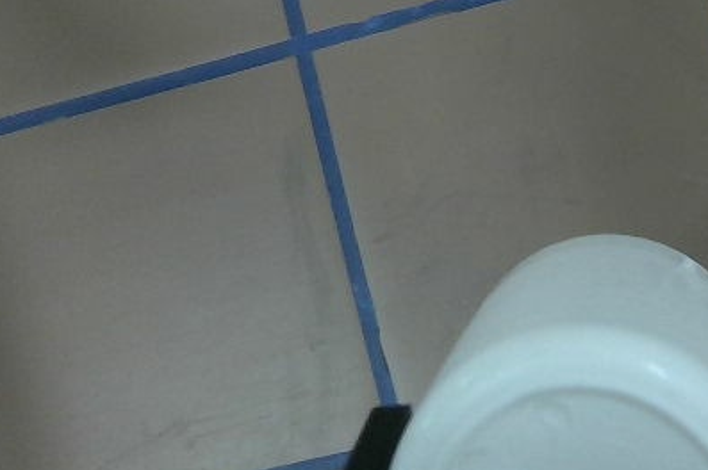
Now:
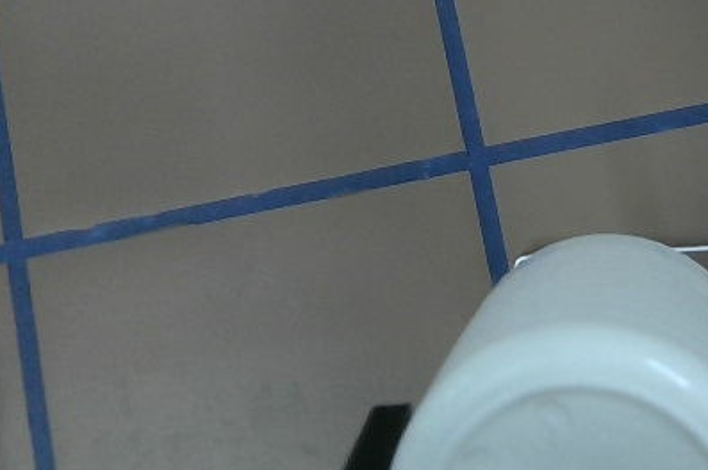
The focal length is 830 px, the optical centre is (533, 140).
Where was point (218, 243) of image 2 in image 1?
[478, 27]
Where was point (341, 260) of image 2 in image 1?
[588, 36]
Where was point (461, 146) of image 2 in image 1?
out of view
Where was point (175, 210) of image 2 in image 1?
[437, 1]
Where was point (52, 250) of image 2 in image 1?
[333, 42]
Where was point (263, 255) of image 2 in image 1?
[518, 35]
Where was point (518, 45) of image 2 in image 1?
out of view
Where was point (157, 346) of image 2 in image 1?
[433, 119]
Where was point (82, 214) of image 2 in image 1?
[356, 9]
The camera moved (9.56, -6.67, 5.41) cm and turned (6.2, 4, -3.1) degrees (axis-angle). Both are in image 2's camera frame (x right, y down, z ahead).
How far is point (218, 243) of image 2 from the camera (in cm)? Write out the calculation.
Same point in image 1: (478, 27)
Lens distortion: small
Corrected for the turn = (478, 27) rotated by (-6.2, -4, 3.1) degrees = (424, 113)
Shift in x = 424 - 218 = 206 px
Pixels from centre = 424 - 533 = -109 px
Depth = (focal length * move right - pixels from centre * move ahead) / shift = (830 * 9.56 - (-109) * 5.41) / 206 = (7934.8 - (-589.69)) / 206 = 8524.49 / 206 = 41.4 cm
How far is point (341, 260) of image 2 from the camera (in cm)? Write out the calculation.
Same point in image 1: (588, 36)
Lens distortion: small
Corrected for the turn = (588, 36) rotated by (-6.2, -4, 3.1) degrees = (533, 128)
Shift in x = 533 - 341 = 192 px
Pixels from centre = 533 - 533 = 0 px
Depth = (focal length * move right - pixels from centre * move ahead) / shift = (830 * 9.56 - 0 * 5.41) / 192 = (7934.8 - 0) / 192 = 7934.8 / 192 = 41.3 cm
